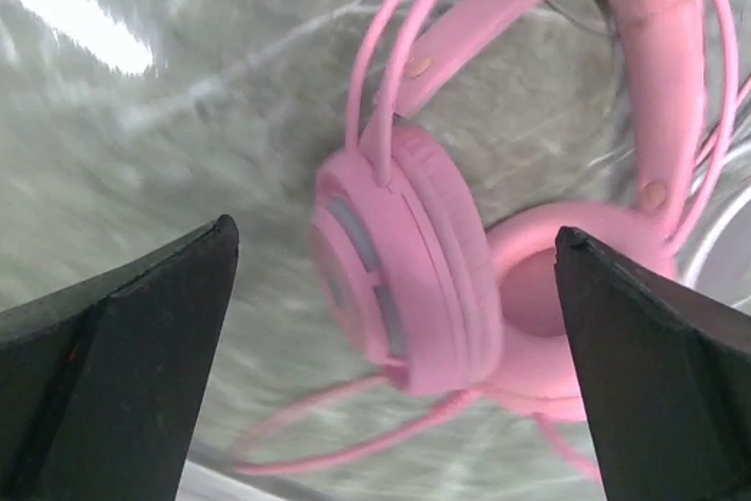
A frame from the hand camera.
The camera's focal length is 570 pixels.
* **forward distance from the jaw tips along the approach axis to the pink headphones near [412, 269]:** 11 millimetres.
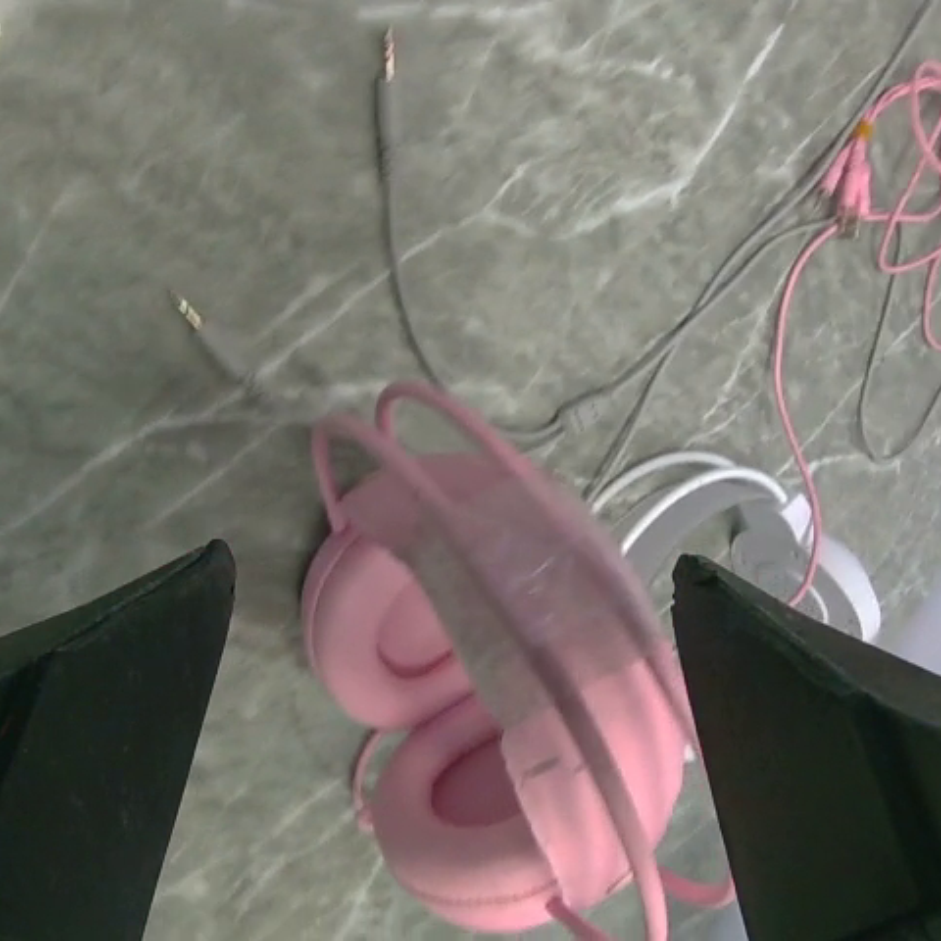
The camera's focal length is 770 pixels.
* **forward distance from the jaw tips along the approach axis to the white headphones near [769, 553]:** 189 millimetres.
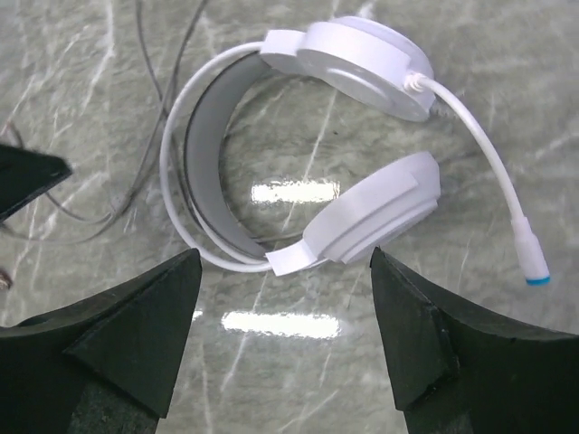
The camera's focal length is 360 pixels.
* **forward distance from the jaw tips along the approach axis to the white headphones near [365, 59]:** 113 millimetres.
